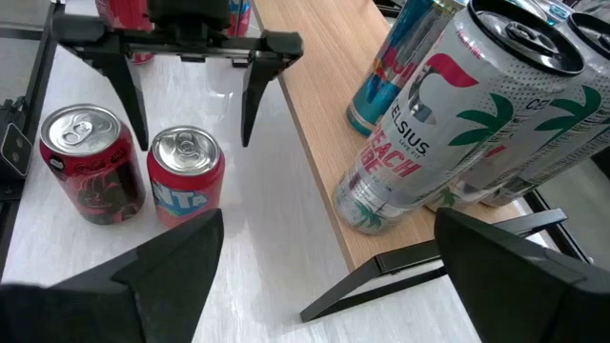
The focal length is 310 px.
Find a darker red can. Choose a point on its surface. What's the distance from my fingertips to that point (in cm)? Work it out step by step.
Where the fingertips would meet: at (334, 222), depth ≈ 10.9 cm
Darker red can: at (91, 164), depth ≈ 24.0 cm
Forward = object depth − fingertip depth = 24.0 − 10.9 = 13.1 cm
Right of the fingertips ≈ -17.7 cm
Down from the fingertips ≈ -2.2 cm
Straight-line distance = √(forward² + right² + down²) = √(13.1² + (-17.7)² + (-2.2)²) = 22.1 cm
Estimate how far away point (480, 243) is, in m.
0.09
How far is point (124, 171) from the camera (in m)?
0.27
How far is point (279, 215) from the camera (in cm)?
39.0
